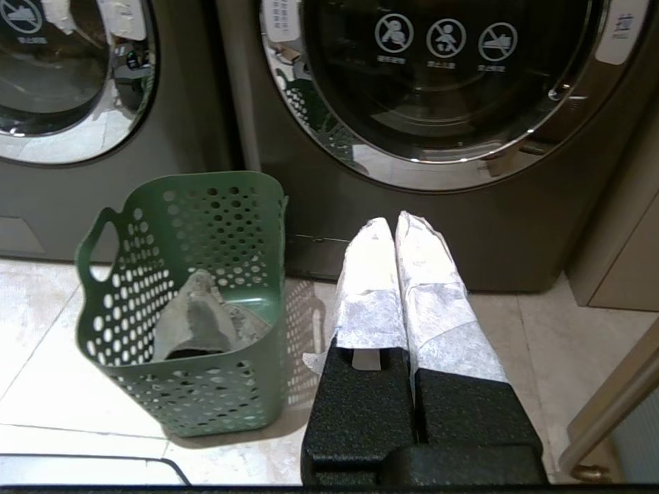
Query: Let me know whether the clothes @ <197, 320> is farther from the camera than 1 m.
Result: no
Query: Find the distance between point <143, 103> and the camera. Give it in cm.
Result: about 78.4 cm
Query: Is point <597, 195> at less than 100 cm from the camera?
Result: yes
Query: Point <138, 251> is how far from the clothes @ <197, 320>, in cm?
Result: about 15.6 cm
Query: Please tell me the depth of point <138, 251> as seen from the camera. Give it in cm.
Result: about 79.2 cm
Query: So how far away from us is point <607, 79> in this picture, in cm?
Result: about 63.3 cm
